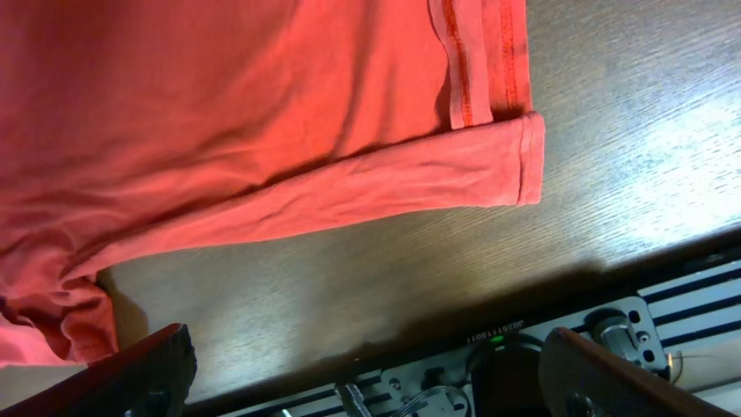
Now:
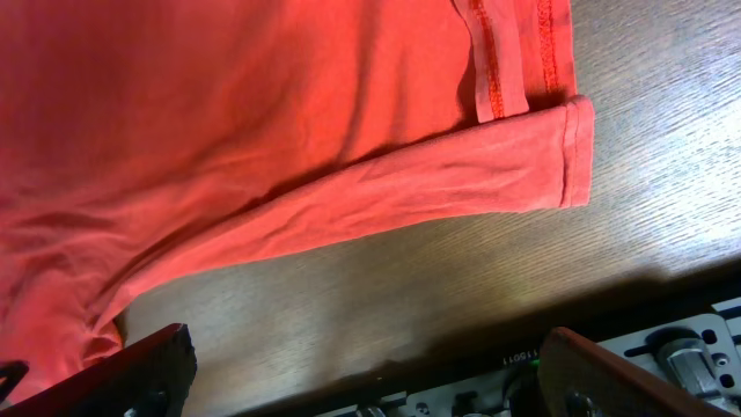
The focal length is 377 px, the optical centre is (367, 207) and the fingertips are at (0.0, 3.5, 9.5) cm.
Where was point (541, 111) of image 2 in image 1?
[502, 122]
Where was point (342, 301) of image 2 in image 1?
[325, 286]
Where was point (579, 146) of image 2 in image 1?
[532, 153]
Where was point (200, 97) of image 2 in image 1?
[210, 95]
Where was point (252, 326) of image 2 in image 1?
[241, 307]
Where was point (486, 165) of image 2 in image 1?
[457, 165]
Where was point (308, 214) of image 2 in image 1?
[301, 202]
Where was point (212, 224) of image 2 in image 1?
[210, 206]
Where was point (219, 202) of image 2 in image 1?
[218, 186]
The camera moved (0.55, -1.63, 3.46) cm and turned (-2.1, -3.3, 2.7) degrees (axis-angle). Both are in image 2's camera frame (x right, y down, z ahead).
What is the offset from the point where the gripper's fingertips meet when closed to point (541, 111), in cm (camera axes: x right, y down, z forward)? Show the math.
Match in image 1: (502, 122)
Lens distortion: small
Corrected for the turn = (502, 122) rotated by (2.1, 3.3, -2.7) degrees = (524, 98)
Disparity in x = 524 - 541 = -17 px
Pixels from centre = 524 - 367 = 157 px
Depth = (focal length * move right - pixels from centre * move ahead) / disparity = (377 * 0.55 - 157 * 3.46) / (-17) = (207.35 - 543.22) / (-17) = -335.87 / (-17) = 19.8 cm
Right of the camera = (x - centre x) * depth / focal length = (541 - 367) * 19.8 / 377 = 9.1 cm
Down from the camera = (y - centre y) * depth / focal length = (111 - 207) * 19.8 / 377 = -5.0 cm
Offset = (right, down, depth) - fingertips = (9.1, -5.0, 19.8) - (0.0, 3.5, 9.5) = (9.1, -8.5, 10.3) cm
Between the fingers? no
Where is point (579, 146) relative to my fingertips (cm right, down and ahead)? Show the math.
Match in image 1: (532, 153)
Lens distortion: small, but the parallax is too slight for a reliable depth
Depth by eye ~ 19.9 cm
Right of the camera = (x - centre x) * depth / focal length = (579 - 367) * 19.9 / 377 = 11.2 cm
Down from the camera = (y - centre y) * depth / focal length = (146 - 207) * 19.9 / 377 = -3.2 cm
Offset = (right, down, depth) - fingertips = (11.2, -3.2, 19.9) - (0.0, 3.5, 9.5) = (11.2, -6.7, 10.4) cm
Between the fingers? no
